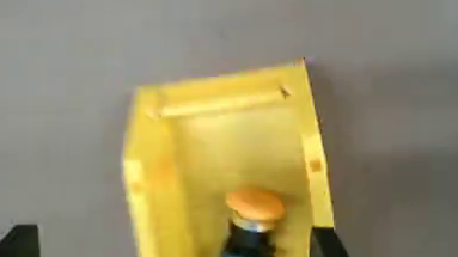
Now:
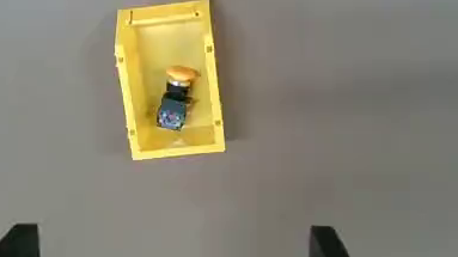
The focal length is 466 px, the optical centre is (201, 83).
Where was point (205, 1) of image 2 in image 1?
[298, 69]
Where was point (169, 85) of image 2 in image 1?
[234, 228]
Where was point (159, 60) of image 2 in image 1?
[217, 175]
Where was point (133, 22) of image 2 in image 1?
[164, 111]
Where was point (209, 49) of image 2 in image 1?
[316, 164]
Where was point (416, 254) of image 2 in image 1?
out of view
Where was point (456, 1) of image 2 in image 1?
out of view
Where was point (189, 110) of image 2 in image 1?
out of view
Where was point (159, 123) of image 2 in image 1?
out of view
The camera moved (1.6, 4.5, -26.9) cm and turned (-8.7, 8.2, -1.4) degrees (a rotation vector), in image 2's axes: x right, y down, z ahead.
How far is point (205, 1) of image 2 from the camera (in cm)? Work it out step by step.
In image 1: (298, 69)
Lens distortion: small
Without the rotation = (298, 69) rotated by (8.7, -8.2, 1.4) degrees = (232, 0)
Shift in x = 232 - 205 = 27 px
Pixels from centre = 232 - 201 = 31 px
Depth = (focal length * move right - pixels from centre * move ahead) / shift = (466 * 1.6 - 31 * (-26.9)) / 27 = (745.6 - (-833.9)) / 27 = 1579.5 / 27 = 58.5 cm
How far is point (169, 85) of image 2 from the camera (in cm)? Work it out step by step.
In image 1: (234, 228)
Lens distortion: small
Without the rotation = (234, 228) rotated by (8.7, -8.2, 1.4) degrees = (164, 153)
Shift in y = 153 - 85 = 68 px
Pixels from centre = 153 - 83 = 70 px
Depth = (focal length * move down - pixels from centre * move ahead) / shift = (466 * 4.5 - 70 * (-26.9)) / 68 = (2097 - (-1883)) / 68 = 3980 / 68 = 58.5 cm
